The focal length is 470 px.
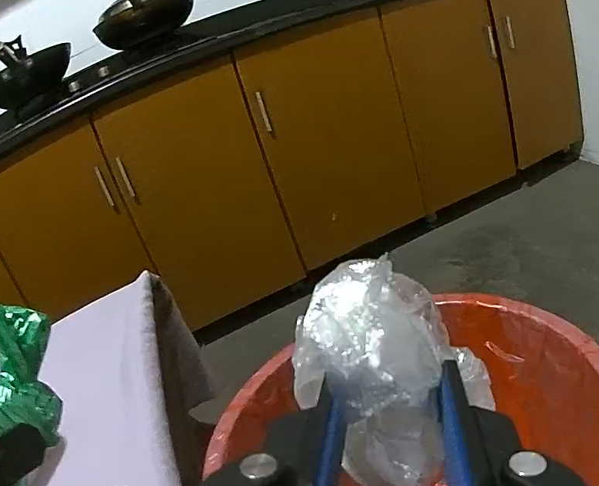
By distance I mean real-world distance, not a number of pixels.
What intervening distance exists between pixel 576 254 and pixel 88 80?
1.372m

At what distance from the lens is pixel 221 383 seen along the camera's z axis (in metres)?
1.139

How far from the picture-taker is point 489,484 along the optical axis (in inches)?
2.69

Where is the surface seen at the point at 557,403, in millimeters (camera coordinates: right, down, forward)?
(183, 118, 290)

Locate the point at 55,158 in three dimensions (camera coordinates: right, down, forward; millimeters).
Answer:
(-596, -203, 1021)

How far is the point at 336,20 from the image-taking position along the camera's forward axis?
1.106 m

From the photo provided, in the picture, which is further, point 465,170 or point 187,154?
point 465,170

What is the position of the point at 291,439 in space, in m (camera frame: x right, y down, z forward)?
(-0.003, 0.039, 0.088)

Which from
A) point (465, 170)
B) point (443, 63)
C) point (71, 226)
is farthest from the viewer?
point (465, 170)

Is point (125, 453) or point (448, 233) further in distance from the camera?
point (448, 233)

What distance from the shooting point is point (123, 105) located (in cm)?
103.2

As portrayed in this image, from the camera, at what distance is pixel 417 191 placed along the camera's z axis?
4.402ft

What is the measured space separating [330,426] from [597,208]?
4.714 ft

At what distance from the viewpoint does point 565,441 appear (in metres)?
0.282

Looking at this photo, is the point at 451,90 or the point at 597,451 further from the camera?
the point at 451,90

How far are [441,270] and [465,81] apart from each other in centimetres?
56.1

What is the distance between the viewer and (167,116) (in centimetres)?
107.4

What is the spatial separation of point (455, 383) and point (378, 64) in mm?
1201

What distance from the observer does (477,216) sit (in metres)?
1.404

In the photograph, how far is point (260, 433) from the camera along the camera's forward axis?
32.5cm

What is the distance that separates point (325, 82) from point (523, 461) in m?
1.175

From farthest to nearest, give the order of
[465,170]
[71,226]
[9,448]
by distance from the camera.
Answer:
1. [465,170]
2. [71,226]
3. [9,448]

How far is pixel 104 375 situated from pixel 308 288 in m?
0.970
